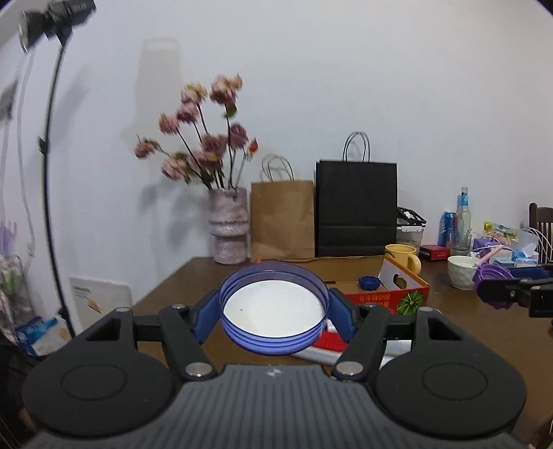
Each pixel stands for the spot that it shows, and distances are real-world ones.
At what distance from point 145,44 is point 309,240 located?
1.081 m

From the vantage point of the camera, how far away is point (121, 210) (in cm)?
93.3

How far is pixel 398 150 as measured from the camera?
826mm

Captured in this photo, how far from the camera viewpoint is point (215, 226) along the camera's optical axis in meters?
0.791

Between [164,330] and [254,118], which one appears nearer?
[164,330]

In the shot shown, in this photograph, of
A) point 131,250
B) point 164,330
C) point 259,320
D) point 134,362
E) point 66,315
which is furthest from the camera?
point 131,250

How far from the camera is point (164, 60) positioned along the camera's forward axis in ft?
2.668

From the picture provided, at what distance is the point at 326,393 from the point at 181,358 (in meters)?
0.041

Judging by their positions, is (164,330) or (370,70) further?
(370,70)

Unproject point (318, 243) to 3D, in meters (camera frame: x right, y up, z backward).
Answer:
(0.132, -0.041, -0.798)

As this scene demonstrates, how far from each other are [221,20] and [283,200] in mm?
795

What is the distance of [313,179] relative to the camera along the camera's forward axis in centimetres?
86.5

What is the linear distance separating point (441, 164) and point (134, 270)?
1.317 metres

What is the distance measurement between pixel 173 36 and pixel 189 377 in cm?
119.4

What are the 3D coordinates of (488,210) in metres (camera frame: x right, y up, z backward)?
(0.915, 0.087, -0.827)

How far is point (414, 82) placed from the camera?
768 millimetres

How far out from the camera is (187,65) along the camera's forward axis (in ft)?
2.674

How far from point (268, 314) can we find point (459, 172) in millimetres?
1037

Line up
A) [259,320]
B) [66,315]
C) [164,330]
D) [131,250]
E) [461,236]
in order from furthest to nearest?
[131,250]
[461,236]
[66,315]
[259,320]
[164,330]

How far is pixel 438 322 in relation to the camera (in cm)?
8.0

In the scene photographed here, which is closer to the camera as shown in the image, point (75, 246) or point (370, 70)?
point (370, 70)

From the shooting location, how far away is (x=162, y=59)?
0.812 m

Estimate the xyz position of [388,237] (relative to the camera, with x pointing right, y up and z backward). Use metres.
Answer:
(0.359, -0.023, -0.765)
